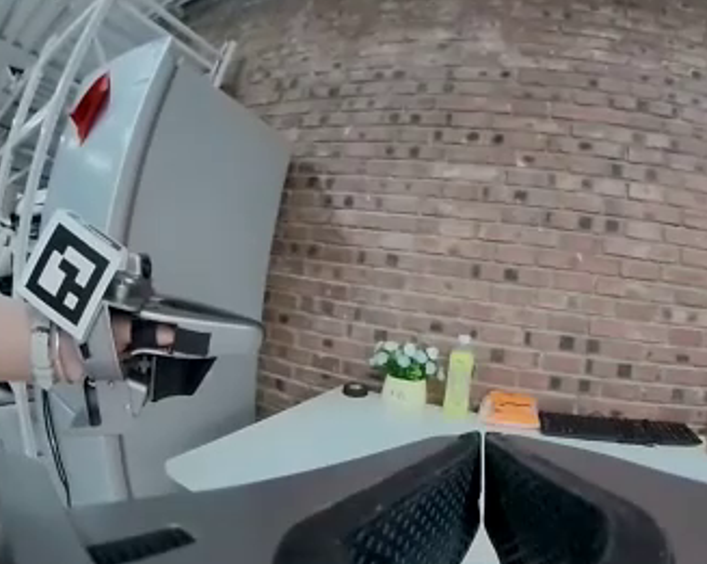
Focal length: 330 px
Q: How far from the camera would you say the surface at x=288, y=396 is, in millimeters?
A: 1169 mm
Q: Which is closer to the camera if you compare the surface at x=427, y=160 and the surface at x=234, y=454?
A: the surface at x=234, y=454
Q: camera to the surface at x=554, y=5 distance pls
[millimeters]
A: 784 mm
